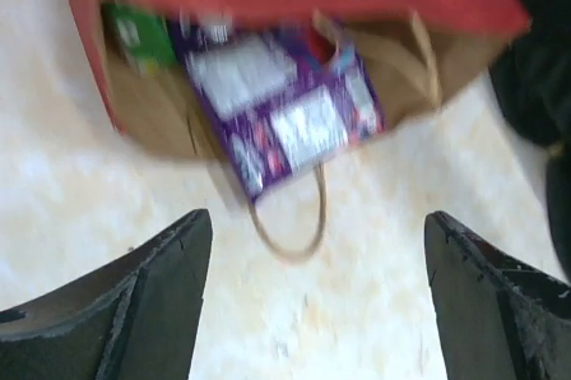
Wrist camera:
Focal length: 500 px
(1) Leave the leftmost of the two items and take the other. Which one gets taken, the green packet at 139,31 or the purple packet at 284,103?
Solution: The purple packet.
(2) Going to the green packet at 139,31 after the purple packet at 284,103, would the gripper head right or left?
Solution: Left.
